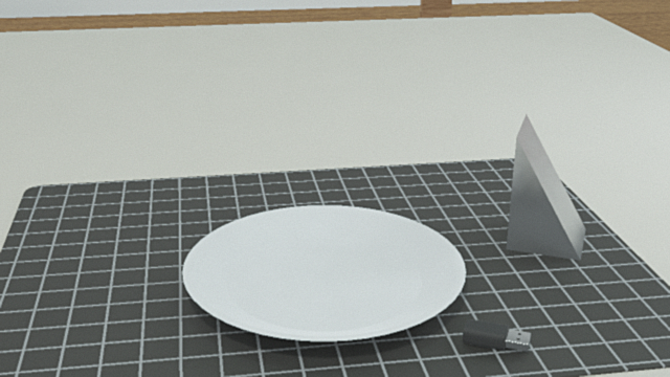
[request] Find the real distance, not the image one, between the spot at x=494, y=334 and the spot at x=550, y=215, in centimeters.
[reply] 12 centimetres
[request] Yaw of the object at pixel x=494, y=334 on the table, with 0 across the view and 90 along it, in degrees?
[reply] 19 deg
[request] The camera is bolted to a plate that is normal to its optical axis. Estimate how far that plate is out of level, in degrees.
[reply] 67 deg
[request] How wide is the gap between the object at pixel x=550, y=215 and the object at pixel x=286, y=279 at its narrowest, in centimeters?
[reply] 4 centimetres
